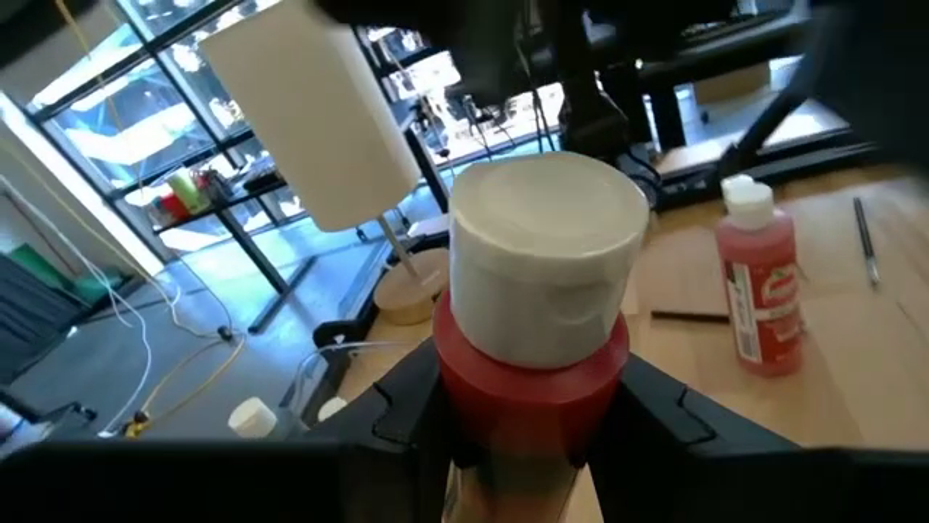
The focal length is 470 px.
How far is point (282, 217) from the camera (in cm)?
400.7
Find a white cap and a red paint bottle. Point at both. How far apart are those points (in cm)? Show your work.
White cap: at (749, 196), depth ≈ 32.0 cm
Red paint bottle: at (756, 241), depth ≈ 32.2 cm
Difference in the image plane ≈ 3.1 cm
Depth difference = 32.2 - 32.0 = 0.2 cm
Total distance = sqrt(difference in the image plane^2 + depth difference^2) = sqrt(3.1^2 + 0.2^2) = 3.1 cm
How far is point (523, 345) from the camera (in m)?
0.07
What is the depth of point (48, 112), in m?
3.70
